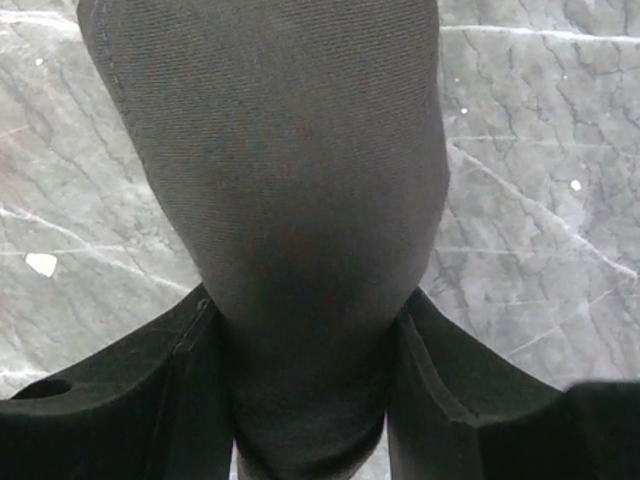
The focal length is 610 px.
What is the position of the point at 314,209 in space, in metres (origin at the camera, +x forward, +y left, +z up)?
(0.091, 0.001, 0.005)

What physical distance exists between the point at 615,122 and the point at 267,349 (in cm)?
14.7

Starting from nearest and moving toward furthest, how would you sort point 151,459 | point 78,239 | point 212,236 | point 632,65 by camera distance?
point 151,459 < point 212,236 < point 632,65 < point 78,239

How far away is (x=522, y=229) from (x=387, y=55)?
5.56 inches

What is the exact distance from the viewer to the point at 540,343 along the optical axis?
23.4 centimetres

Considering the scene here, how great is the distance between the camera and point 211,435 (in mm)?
106

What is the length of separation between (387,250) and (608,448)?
0.067 meters

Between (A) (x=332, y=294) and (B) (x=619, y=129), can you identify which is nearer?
(A) (x=332, y=294)

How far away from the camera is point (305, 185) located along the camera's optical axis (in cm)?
8.9

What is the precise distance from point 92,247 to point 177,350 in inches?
5.13

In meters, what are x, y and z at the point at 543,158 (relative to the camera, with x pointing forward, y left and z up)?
(0.198, -0.073, 0.027)

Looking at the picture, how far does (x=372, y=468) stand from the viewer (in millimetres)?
263

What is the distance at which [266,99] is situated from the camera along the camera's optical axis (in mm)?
82

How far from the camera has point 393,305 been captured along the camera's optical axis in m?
0.107

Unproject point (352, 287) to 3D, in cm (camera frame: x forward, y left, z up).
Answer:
(9.9, -0.5, -0.7)

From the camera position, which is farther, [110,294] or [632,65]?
[110,294]

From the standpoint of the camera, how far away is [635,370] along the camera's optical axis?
24.2cm

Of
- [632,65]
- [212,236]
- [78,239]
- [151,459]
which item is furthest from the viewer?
[78,239]

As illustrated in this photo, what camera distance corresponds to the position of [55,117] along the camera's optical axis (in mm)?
187

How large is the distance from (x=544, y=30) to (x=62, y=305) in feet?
0.603

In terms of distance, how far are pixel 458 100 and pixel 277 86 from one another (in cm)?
11.9

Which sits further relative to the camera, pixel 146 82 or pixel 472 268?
pixel 472 268

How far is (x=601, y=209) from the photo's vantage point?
207 mm
